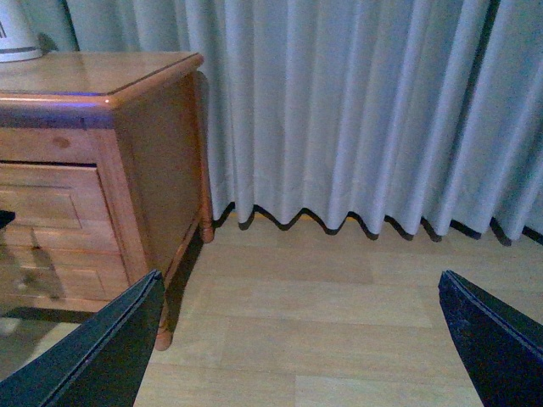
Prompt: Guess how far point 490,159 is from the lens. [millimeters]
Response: 874 mm

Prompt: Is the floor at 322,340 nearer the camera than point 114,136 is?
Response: no

